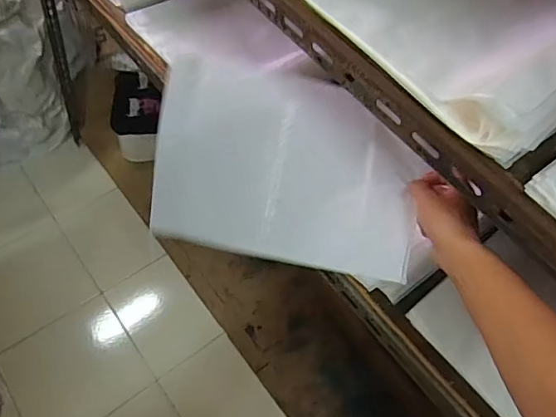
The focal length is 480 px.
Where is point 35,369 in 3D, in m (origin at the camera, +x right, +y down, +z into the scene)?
(-0.631, 0.417, 1.248)

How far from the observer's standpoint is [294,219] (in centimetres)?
59.5

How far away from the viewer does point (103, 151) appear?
1695 millimetres

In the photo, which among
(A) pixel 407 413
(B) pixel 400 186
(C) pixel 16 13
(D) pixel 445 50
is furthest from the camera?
(C) pixel 16 13

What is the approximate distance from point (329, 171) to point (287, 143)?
6.6cm

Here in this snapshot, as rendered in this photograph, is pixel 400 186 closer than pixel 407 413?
Yes

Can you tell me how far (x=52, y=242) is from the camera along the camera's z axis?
147.1 centimetres

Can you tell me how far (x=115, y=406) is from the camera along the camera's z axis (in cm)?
127.3

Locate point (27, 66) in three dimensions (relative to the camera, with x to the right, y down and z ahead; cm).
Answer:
(-71.5, -40.7, 137.2)

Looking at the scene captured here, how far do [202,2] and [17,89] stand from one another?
0.668 m

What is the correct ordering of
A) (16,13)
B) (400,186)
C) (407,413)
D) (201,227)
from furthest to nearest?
1. (16,13)
2. (407,413)
3. (201,227)
4. (400,186)

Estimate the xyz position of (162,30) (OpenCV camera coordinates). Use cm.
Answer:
(-22.1, -34.0, 91.5)

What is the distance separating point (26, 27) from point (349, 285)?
1212 mm

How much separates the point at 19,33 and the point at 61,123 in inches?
13.15

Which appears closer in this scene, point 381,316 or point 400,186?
point 400,186

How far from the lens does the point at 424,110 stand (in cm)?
43.3

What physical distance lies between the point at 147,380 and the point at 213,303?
0.892 feet

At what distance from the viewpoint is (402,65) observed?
0.453 m

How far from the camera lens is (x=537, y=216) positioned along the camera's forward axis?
38.6cm

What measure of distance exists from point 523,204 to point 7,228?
4.951 ft

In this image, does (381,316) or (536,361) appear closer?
(536,361)

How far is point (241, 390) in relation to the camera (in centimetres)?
125.6

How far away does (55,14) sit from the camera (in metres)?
1.388
